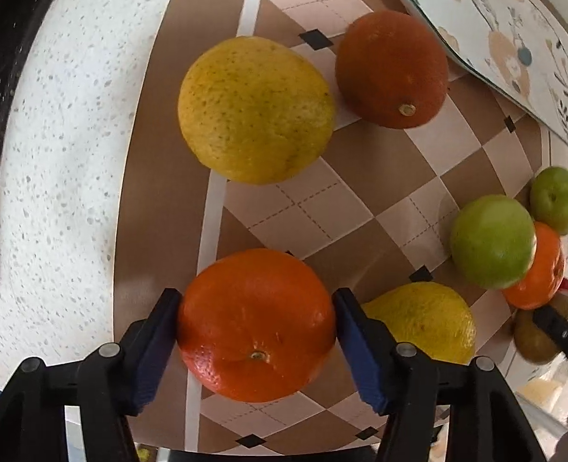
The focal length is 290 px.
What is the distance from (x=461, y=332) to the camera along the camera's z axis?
0.357 ft

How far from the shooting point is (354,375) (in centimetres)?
8.5

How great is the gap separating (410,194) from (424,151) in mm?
25

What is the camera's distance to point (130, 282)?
118mm

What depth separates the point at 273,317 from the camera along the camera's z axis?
0.297 ft

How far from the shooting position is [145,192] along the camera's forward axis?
0.375 feet

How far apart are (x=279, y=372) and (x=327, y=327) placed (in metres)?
0.02

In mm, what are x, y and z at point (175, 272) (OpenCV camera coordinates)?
(-48, 19, 121)

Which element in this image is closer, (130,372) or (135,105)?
(130,372)

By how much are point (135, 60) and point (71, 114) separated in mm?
41

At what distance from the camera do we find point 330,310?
10.2cm

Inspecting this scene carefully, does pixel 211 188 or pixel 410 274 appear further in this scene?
pixel 410 274

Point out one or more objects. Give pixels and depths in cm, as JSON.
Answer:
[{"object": "yellow citrus", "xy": [425, 320], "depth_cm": 11.0}, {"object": "bright orange", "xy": [256, 322], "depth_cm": 8.9}, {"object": "checkered mat", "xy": [300, 207], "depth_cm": 12.9}, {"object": "white counter", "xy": [65, 123], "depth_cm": 10.2}, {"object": "green apple", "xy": [492, 241], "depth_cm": 11.3}]

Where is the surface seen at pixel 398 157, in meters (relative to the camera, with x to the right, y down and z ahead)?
(0.060, -0.036, 0.136)

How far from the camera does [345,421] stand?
152 mm

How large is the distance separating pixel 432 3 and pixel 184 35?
15.6 centimetres

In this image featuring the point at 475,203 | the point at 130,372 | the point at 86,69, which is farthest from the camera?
the point at 475,203

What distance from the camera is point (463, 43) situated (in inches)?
5.14
